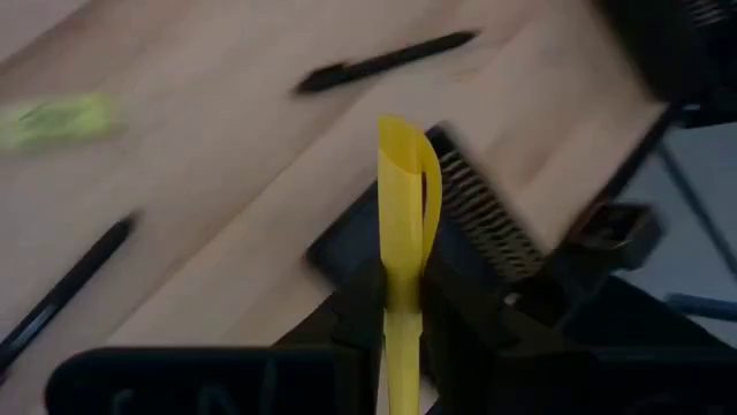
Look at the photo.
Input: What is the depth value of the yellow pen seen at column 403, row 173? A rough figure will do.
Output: approximately 4 inches
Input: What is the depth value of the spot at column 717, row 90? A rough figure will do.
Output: approximately 12 inches
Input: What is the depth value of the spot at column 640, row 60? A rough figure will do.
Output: approximately 13 inches
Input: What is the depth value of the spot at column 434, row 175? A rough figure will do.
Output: approximately 4 inches
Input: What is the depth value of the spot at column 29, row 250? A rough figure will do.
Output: approximately 8 inches
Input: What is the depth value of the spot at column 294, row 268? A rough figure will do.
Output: approximately 10 inches
